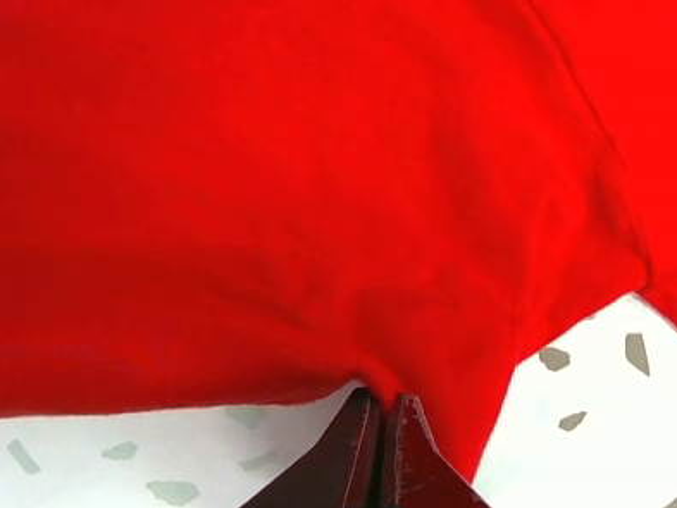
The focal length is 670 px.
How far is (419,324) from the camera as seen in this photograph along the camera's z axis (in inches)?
7.32

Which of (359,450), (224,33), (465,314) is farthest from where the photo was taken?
(465,314)

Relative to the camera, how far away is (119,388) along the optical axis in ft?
0.574

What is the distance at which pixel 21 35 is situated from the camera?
0.527ft

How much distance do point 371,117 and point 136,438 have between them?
0.107m

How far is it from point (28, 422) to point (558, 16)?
17.6 centimetres

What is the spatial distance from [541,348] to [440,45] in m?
0.095

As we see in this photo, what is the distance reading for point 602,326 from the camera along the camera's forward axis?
205 mm

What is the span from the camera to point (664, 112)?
19.0 centimetres

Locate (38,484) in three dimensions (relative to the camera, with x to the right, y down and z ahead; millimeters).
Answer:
(-79, 62, 185)

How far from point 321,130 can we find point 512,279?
6.7cm

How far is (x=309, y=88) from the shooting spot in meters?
0.173

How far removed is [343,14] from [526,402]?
4.96 inches

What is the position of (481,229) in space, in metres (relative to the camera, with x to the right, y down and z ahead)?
(0.040, -0.007, 0.185)

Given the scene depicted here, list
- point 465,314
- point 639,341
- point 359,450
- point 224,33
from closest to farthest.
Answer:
point 359,450, point 224,33, point 465,314, point 639,341

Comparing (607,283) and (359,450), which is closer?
(359,450)

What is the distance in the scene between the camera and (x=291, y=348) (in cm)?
18.0

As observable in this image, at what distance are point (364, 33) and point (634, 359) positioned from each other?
0.133 m

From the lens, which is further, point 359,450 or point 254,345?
point 254,345

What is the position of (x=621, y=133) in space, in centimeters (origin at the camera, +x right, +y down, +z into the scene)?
(8.2, -3.5, 18.9)

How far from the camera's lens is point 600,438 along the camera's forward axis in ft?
0.703

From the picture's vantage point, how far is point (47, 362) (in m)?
0.169
